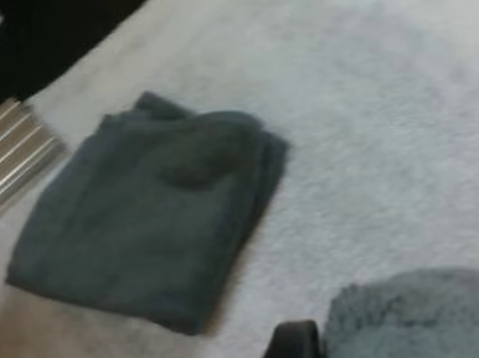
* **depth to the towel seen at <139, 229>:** 0.472 m
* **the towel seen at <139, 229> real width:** 0.132 m
